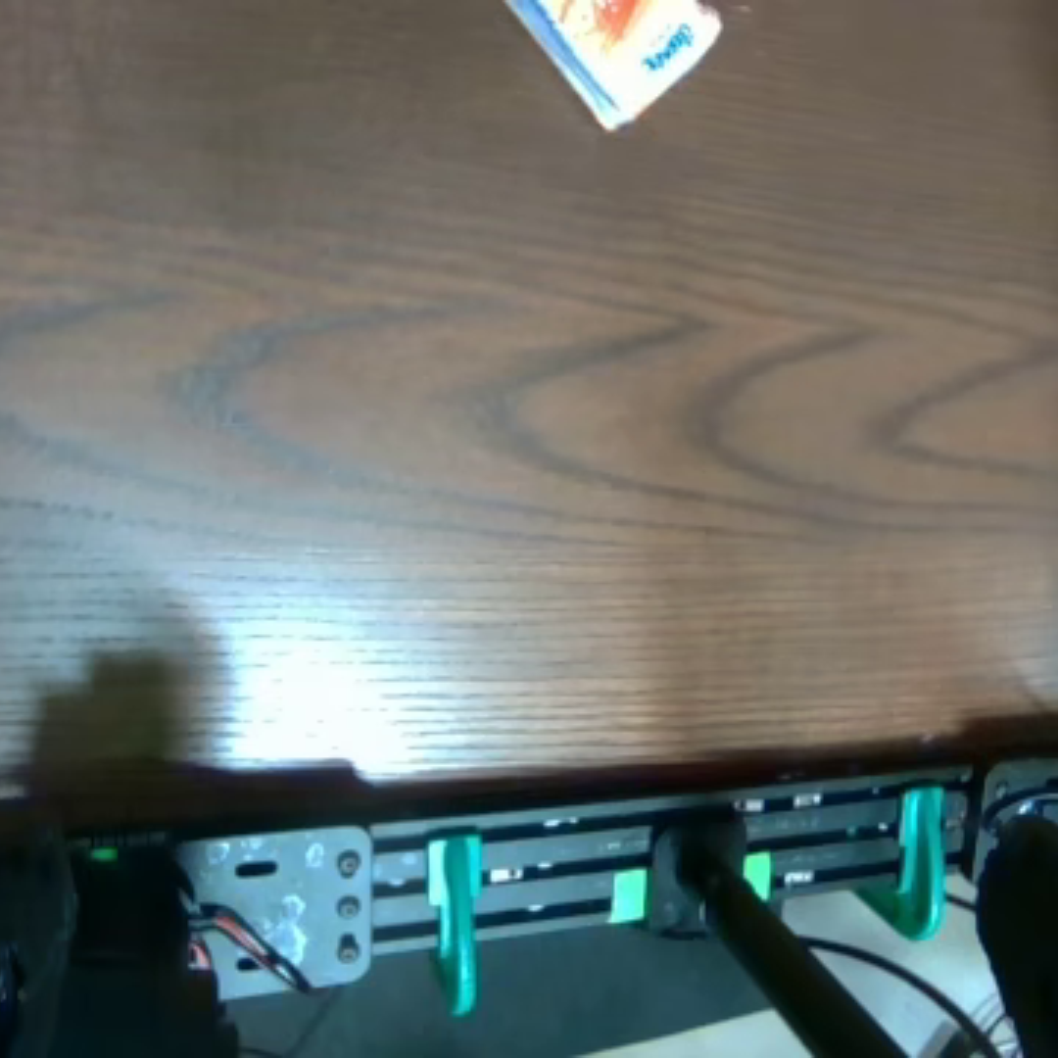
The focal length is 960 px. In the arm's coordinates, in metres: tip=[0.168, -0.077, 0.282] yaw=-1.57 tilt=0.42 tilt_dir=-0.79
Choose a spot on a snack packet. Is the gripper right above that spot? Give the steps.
Snack packet: pixel (624, 45)
Going straight down, the gripper lands at: (290, 498)
Offset right in the picture ≈ 0.133 m
Offset up in the picture ≈ 0.178 m
Picture right, in the arm's axes = (cos(yaw), sin(yaw)) = (cos(-1.57), sin(-1.57)) = (0.001, -1.000)
Picture up, in the arm's axes = (-sin(yaw), cos(yaw)) = (1.000, 0.001)
Move = offset right × picture right + offset up × picture up = 0.133 × (0.001, -1.000) + 0.178 × (1.000, 0.001) = (0.178, -0.133) m
New position = tip + move = (0.168, -0.077) + (0.178, -0.133) = (0.346, -0.210) m
Length of the move = √(0.178² + (-0.133)²) = 0.222 m
Lined up (within 0.02 m)? 0.222 ≥ 0.02, so no
